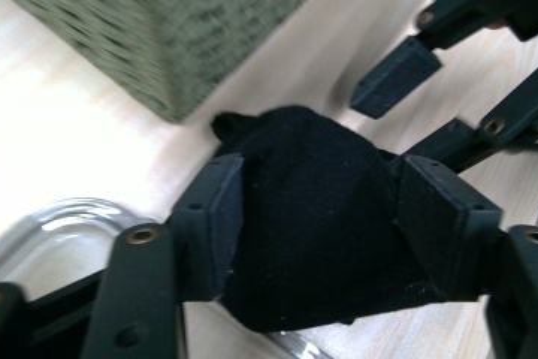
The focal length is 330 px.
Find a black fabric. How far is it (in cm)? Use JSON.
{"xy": [326, 265], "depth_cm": 10.0}
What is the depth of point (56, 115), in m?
0.150
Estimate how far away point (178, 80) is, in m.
0.130
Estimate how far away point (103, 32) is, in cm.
12.3
